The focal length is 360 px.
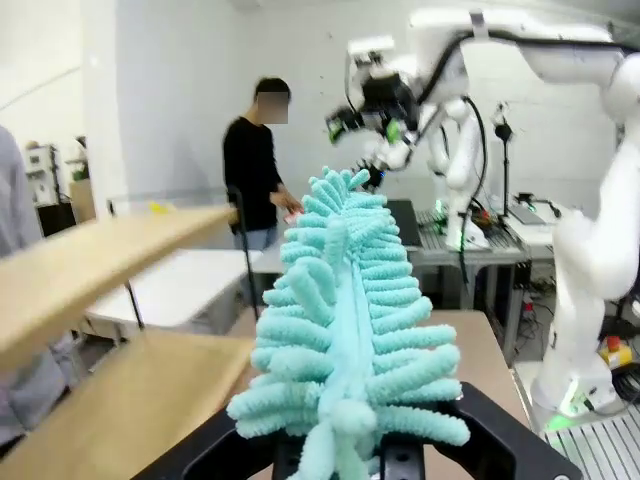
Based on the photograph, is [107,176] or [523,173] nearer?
[107,176]

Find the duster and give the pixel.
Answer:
(350,301)

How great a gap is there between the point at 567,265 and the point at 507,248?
1.15 meters

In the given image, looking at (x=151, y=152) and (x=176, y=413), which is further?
(x=151, y=152)

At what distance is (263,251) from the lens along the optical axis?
2.05 metres

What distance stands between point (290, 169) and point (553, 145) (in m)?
2.46

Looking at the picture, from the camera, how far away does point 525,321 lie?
228.8 centimetres

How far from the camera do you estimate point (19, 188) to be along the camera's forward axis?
538 mm

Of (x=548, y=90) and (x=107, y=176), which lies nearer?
(x=107, y=176)

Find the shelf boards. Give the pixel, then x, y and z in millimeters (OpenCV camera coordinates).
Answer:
(111, 260), at (-154, 11, 235)

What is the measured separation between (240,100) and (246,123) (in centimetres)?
142.9

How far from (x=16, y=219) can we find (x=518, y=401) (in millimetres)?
987

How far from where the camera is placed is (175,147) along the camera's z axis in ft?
6.80

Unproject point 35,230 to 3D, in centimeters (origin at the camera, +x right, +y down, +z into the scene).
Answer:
(-61.3, -3.3, 60.4)

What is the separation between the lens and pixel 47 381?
530 millimetres

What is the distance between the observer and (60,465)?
0.23m

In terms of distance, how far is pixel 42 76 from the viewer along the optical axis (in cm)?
251.6

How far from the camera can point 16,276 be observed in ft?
0.70

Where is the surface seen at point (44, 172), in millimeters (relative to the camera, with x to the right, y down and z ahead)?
(-1898, -503, 1932)
